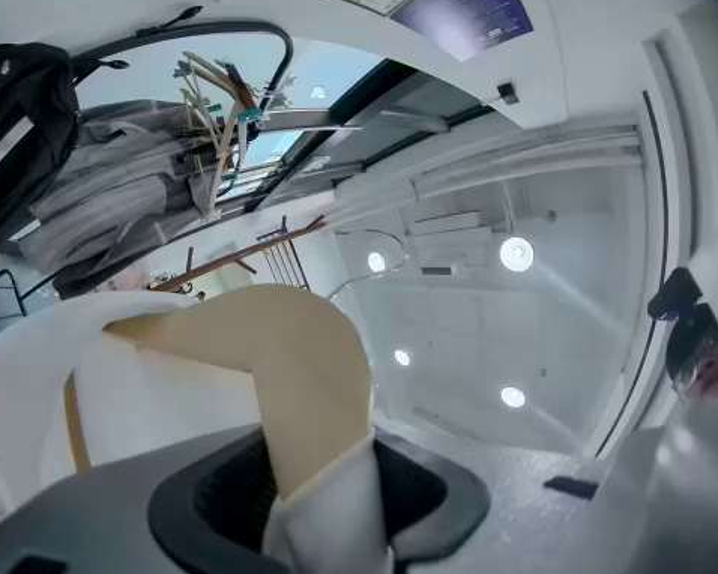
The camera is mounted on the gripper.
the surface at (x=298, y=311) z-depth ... 0.103 m
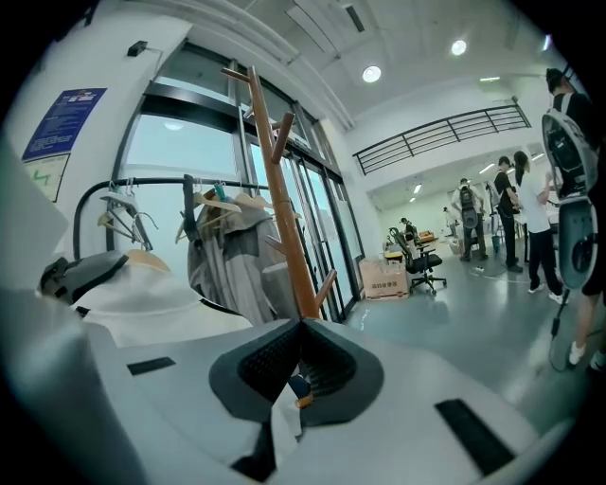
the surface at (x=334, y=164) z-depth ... 3.285 m
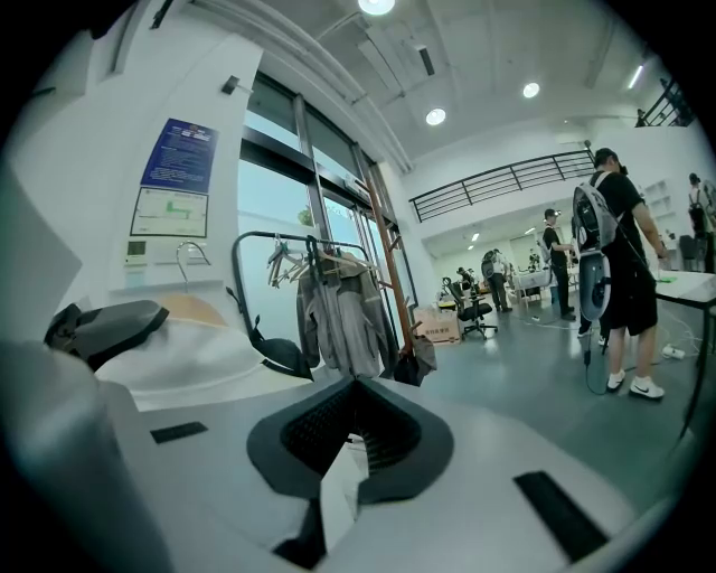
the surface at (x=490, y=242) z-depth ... 4.562 m
